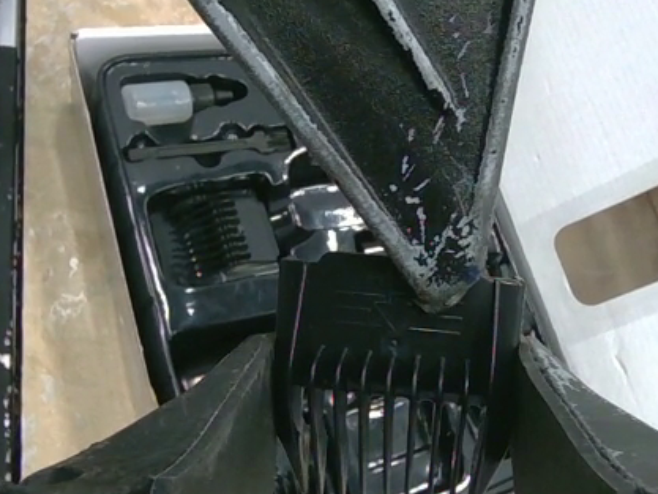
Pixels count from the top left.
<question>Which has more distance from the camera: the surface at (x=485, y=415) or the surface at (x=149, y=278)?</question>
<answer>The surface at (x=149, y=278).</answer>
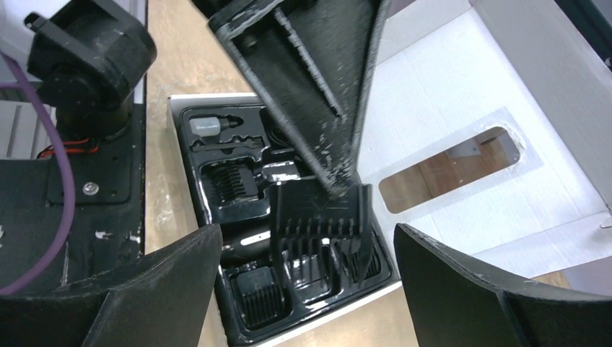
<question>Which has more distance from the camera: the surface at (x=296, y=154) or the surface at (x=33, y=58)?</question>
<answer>The surface at (x=296, y=154).</answer>
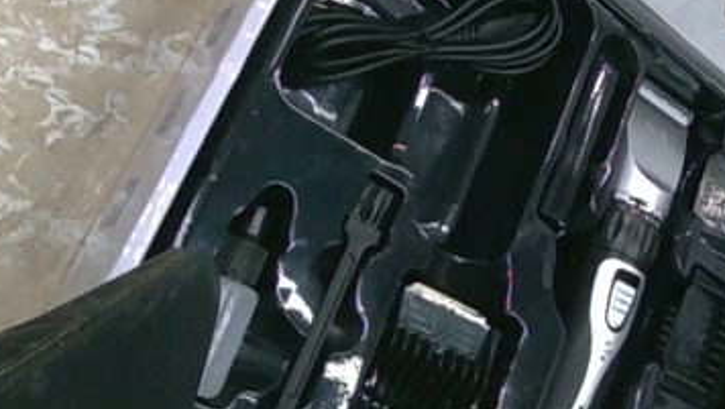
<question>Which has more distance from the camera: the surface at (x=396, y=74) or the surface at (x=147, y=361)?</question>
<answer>The surface at (x=396, y=74).</answer>
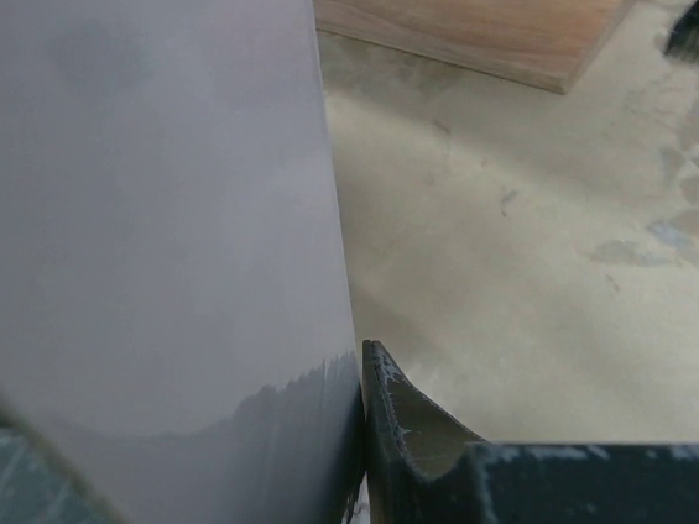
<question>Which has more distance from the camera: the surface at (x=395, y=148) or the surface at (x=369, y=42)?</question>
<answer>The surface at (x=369, y=42).</answer>
